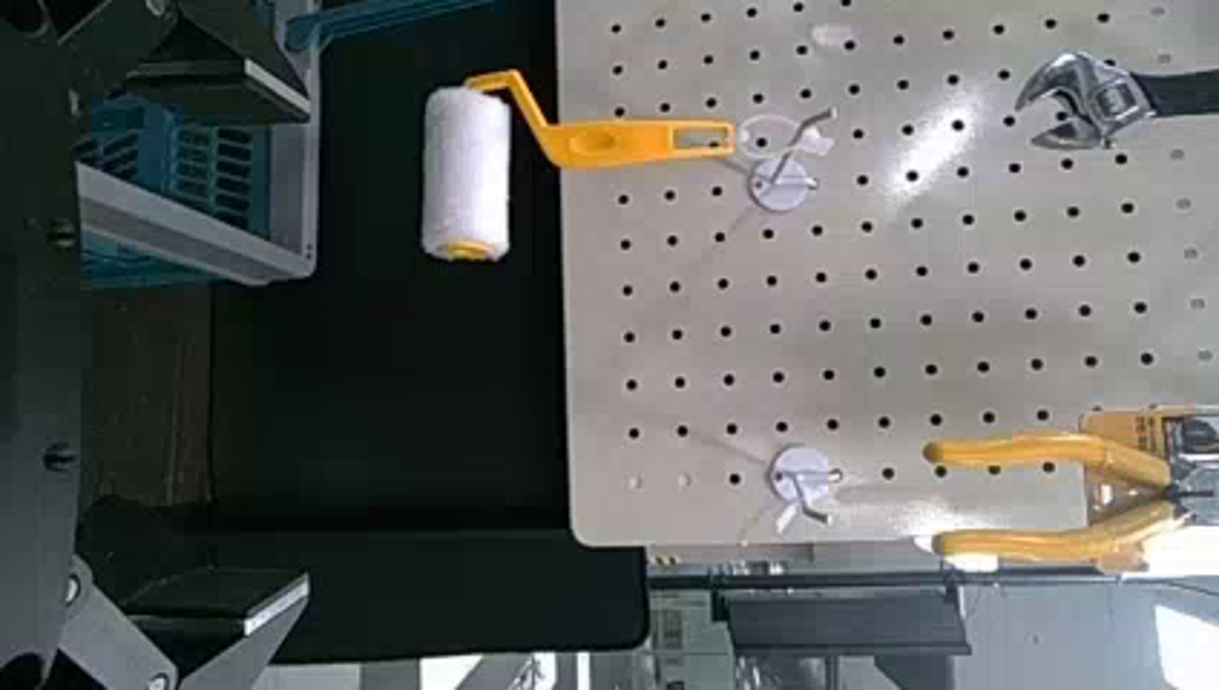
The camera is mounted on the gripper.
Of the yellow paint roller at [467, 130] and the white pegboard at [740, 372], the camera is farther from the white pegboard.
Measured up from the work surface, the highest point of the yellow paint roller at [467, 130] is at 11.9 centimeters.
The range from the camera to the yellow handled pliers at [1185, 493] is 25.6 centimeters.
